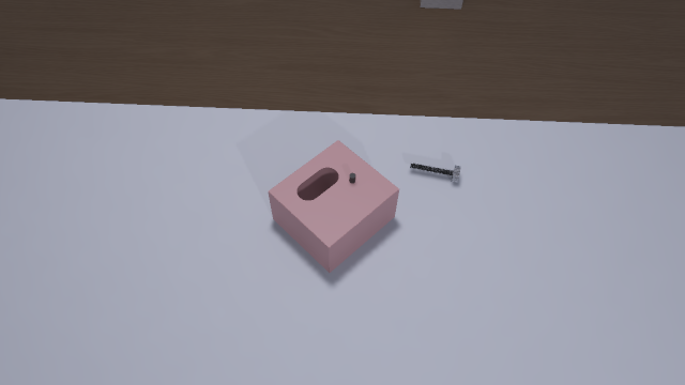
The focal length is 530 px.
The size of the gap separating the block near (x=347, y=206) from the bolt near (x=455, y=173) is 0.056 metres.
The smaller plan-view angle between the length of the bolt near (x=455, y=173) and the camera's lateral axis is 13°.
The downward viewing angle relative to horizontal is 55°.
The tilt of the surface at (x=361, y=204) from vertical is 90°.
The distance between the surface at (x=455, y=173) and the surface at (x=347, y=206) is 0.145 metres.
